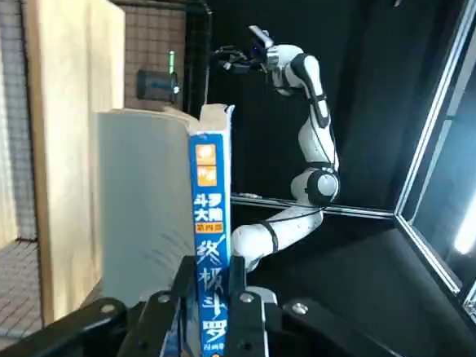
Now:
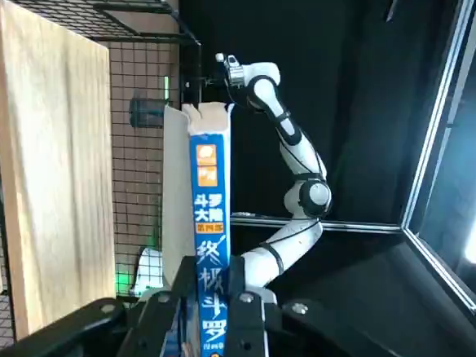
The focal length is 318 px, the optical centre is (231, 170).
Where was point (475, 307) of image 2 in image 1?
[458, 290]
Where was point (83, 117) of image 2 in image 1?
[101, 79]
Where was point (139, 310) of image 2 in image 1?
on the gripper
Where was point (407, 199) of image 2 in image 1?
[401, 187]
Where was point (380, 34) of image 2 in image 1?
[387, 20]
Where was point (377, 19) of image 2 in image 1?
[385, 5]
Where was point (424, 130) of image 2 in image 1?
[423, 119]
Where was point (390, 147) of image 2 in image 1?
[388, 135]
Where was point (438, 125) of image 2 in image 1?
[437, 116]
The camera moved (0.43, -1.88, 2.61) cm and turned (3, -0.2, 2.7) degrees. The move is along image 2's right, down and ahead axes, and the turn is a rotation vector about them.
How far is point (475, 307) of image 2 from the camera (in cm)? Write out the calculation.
In image 1: (458, 290)
Lens distortion: small
Without the rotation = (458, 290) rotated by (-3, 0.2, -2.7) degrees = (470, 299)
Shift in y = 299 - 307 = -8 px, too small to triangulate
Depth ≈ 110.0 cm
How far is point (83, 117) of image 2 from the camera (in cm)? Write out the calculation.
In image 1: (101, 79)
Lens distortion: small
Without the rotation = (101, 79) rotated by (-3, 0.2, -2.7) degrees = (100, 103)
Shift in x = 100 - 83 = 17 px
Pixels from centre = 100 - 231 = -131 px
Depth = (focal length * move right - pixels from centre * move ahead) / shift = (318 * 0.43 - (-131) * 2.61) / 17 = (136.74 - (-341.91)) / 17 = 478.65 / 17 = 28.2 cm
